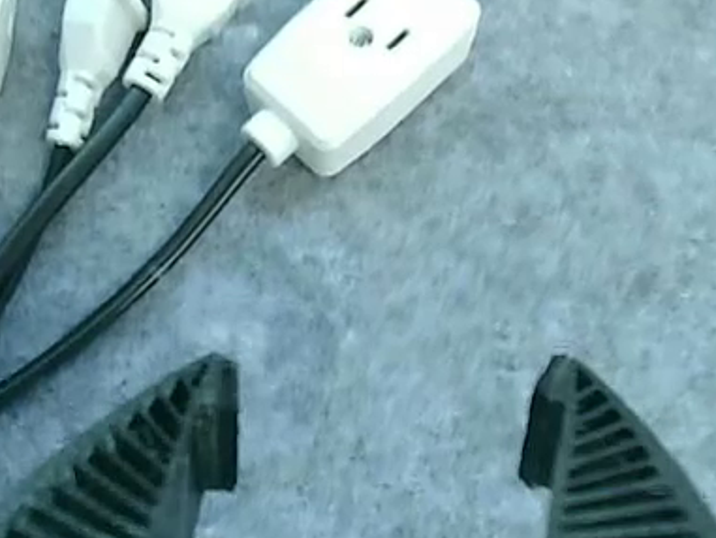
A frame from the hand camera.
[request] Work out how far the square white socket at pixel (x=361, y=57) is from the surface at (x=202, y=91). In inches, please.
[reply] 1.6
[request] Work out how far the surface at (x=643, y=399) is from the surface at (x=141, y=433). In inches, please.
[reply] 4.4
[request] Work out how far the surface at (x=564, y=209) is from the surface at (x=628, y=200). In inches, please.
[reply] 0.6
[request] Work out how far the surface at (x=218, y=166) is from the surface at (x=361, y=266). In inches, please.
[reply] 1.5
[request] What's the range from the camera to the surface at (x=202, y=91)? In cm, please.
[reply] 19.1
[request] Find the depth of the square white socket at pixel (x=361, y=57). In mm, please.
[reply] 173
